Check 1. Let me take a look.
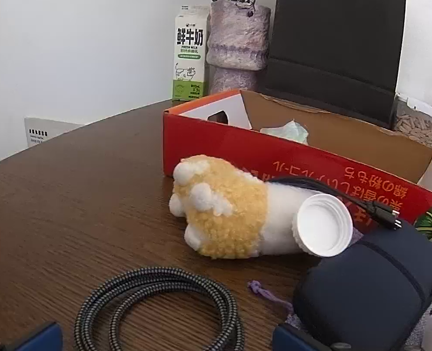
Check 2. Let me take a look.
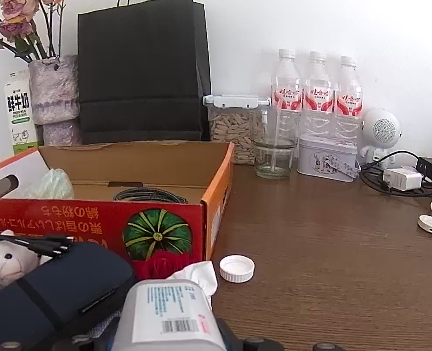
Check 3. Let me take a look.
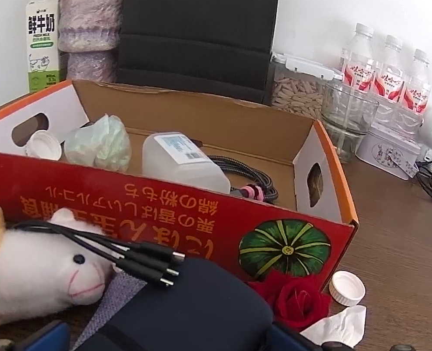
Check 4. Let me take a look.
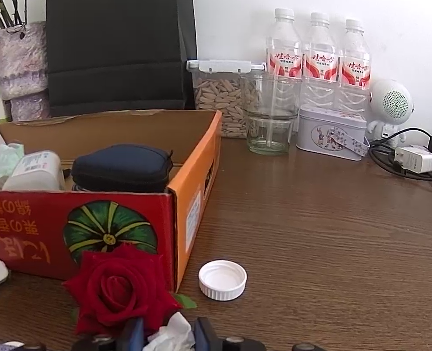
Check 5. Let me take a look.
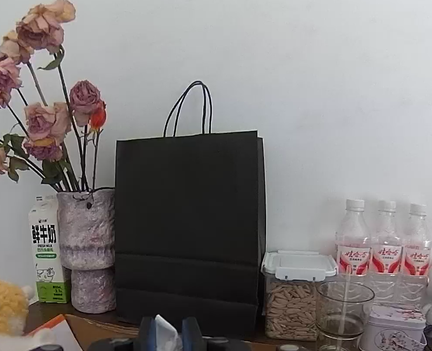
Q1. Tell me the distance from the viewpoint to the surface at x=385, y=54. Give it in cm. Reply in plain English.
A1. In this image, the depth of the surface at x=385, y=54 is roughly 53.9 cm.

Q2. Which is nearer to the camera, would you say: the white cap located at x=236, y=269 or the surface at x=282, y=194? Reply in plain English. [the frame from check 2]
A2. For the white cap located at x=236, y=269 versus the surface at x=282, y=194, closer to the camera is the white cap located at x=236, y=269.

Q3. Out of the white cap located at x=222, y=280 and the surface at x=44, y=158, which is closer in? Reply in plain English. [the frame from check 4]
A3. In the depth comparison of the white cap located at x=222, y=280 and the surface at x=44, y=158, the closer one is the white cap located at x=222, y=280.

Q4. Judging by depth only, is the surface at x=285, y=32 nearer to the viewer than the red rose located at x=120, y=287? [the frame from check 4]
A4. nope

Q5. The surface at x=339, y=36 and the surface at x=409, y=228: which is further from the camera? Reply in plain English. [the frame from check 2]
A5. Between the surface at x=339, y=36 and the surface at x=409, y=228, the one lying at greater depth is the surface at x=339, y=36.

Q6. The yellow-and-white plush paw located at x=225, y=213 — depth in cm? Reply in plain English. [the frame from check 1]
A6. The yellow-and-white plush paw located at x=225, y=213 appears at a camera distance of 20.5 cm.

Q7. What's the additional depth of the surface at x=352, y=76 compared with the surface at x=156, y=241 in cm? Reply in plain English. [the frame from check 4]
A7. From the camera, the surface at x=352, y=76 is more distant than the surface at x=156, y=241 by 34.0 cm.

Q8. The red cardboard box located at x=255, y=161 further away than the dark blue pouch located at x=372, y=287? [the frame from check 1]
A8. yep

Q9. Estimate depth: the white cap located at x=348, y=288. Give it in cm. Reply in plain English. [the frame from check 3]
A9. Measured from the camera, the white cap located at x=348, y=288 is 22.7 cm away.

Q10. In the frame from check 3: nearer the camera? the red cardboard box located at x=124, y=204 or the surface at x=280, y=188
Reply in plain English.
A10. Looking at the red cardboard box located at x=124, y=204 and the surface at x=280, y=188, the camera sits closer to the red cardboard box located at x=124, y=204.

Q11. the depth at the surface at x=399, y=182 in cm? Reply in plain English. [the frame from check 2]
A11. The z-distance from the camera to the surface at x=399, y=182 is 52.0 cm.

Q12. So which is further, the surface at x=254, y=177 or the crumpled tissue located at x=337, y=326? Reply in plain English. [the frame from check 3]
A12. Of the two, the surface at x=254, y=177 and the crumpled tissue located at x=337, y=326, the farther is the surface at x=254, y=177.

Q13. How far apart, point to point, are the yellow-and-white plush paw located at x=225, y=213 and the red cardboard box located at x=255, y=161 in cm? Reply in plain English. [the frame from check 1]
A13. In the real scene, the yellow-and-white plush paw located at x=225, y=213 and the red cardboard box located at x=255, y=161 are separated by 10.8 cm, point to point.

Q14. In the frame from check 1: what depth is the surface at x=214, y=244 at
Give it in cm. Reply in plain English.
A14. Measured from the camera, the surface at x=214, y=244 is 21.1 cm away.

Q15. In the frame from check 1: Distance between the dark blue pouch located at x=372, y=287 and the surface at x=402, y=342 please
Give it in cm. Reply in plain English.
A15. Measured point to point, the dark blue pouch located at x=372, y=287 and the surface at x=402, y=342 are 3.8 cm apart.

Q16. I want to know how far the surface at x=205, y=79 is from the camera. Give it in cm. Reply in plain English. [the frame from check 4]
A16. Seen from the camera, the surface at x=205, y=79 lies at a depth of 49.9 cm.

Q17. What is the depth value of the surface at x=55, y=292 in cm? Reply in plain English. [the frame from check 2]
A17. The camera is separated from the surface at x=55, y=292 by 17.8 cm.

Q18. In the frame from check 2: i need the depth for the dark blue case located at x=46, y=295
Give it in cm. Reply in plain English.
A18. Measured from the camera, the dark blue case located at x=46, y=295 is 17.4 cm away.

